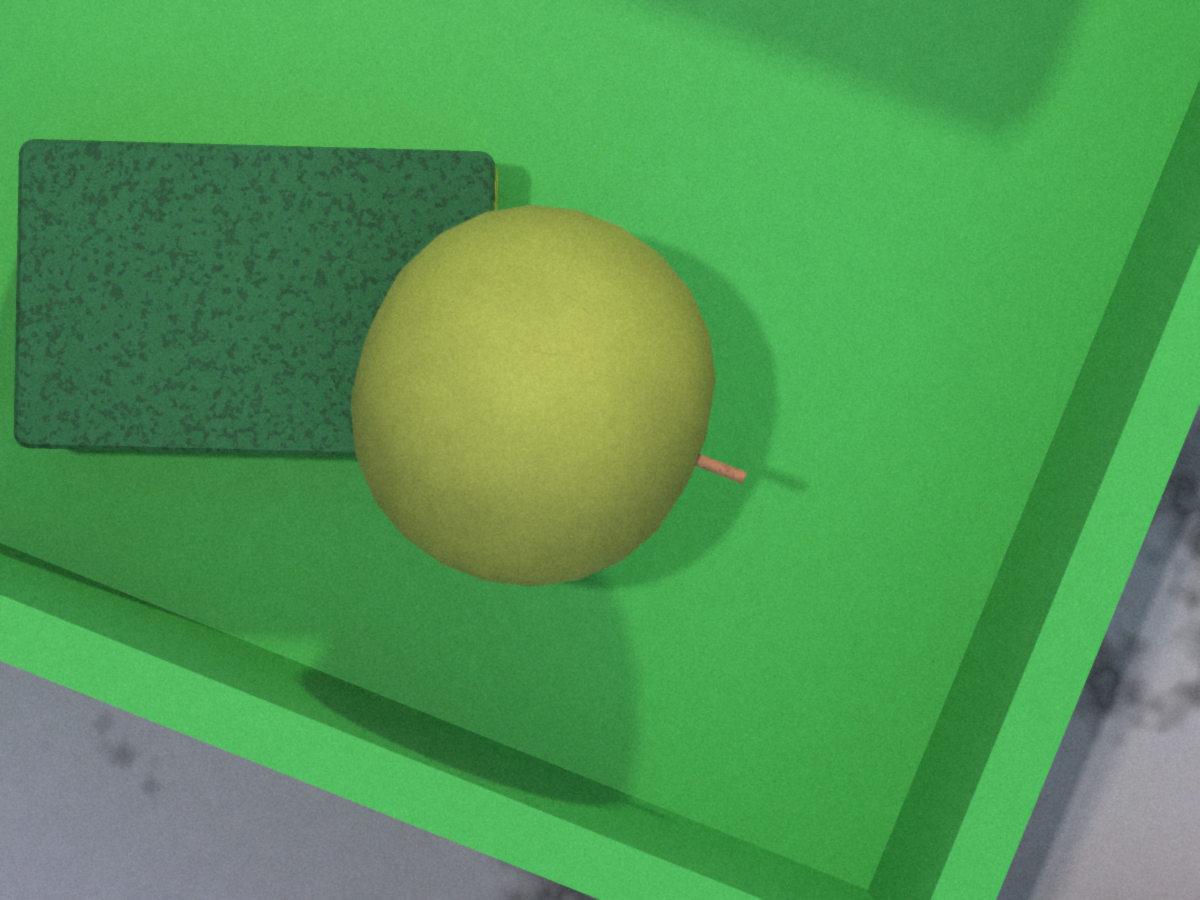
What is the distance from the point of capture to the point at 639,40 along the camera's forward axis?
25.68 inches

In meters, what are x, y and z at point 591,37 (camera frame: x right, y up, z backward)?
(-0.002, 0.092, -0.652)

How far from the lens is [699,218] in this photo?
654 mm

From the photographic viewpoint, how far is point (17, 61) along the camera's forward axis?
2.132 ft

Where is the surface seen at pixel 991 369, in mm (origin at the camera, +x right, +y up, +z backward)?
(88, 18, -656)

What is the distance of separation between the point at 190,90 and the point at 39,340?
73 mm

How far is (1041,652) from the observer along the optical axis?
0.587m

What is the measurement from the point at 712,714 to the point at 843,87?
144 mm

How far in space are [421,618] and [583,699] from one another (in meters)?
0.041

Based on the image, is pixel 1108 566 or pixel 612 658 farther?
pixel 612 658

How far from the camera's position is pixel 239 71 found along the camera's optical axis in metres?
0.651

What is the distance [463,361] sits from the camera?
0.545m

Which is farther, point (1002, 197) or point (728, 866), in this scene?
point (1002, 197)

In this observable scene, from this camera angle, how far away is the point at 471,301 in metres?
0.548

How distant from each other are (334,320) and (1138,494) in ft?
0.558

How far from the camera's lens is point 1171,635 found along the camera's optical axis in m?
0.662
